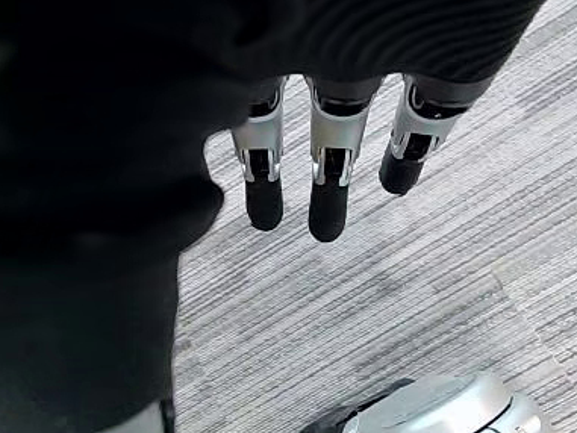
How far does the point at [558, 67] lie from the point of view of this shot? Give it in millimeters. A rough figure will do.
580

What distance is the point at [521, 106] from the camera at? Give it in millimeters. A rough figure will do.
578

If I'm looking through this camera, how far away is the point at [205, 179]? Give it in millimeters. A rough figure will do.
56

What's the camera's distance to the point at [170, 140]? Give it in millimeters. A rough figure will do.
55

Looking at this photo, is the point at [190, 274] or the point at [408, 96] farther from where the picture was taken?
point at [190, 274]

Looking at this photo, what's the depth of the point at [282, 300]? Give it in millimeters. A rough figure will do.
584

